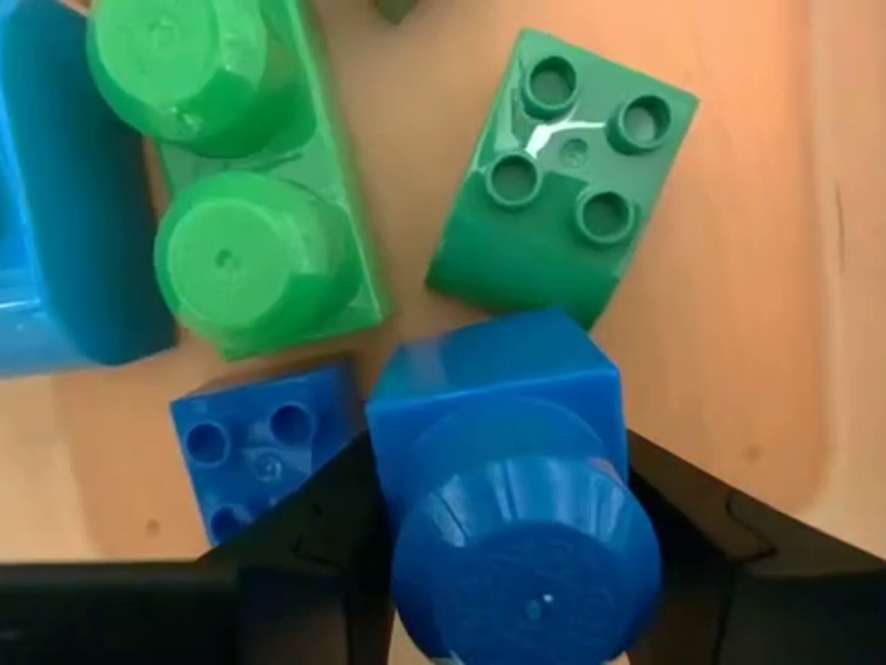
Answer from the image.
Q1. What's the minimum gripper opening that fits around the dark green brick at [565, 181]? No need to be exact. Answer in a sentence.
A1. A grasp on the dark green brick at [565, 181] requires a jaw opening of about 3 cm.

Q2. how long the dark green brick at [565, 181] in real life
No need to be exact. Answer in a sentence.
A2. Measured end to end, the dark green brick at [565, 181] is approximately 5 cm.

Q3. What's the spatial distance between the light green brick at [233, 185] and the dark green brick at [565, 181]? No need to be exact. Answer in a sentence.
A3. The dark green brick at [565, 181] lies at a distance from the light green brick at [233, 185] of about 5 cm.

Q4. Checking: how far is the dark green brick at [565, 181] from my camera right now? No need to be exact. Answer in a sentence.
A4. The dark green brick at [565, 181] is at a depth of 10 cm.

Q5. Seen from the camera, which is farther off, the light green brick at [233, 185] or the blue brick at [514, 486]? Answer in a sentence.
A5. In terms of distance to the camera, between the light green brick at [233, 185] and the blue brick at [514, 486] the larger belongs to the light green brick.

